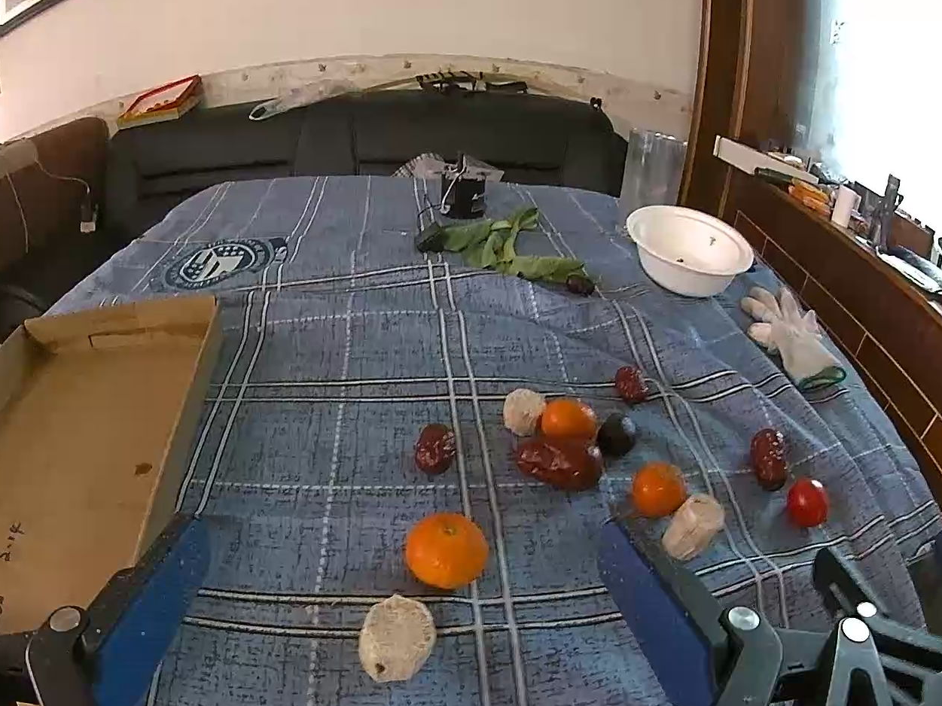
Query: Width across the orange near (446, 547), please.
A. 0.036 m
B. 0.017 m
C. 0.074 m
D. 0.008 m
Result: A. 0.036 m
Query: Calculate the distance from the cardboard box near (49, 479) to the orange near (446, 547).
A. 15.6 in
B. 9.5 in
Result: B. 9.5 in
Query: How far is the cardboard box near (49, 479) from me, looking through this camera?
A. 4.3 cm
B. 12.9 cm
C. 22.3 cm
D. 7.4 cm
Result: C. 22.3 cm
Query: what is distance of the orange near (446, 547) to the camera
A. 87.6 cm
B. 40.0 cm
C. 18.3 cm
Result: C. 18.3 cm
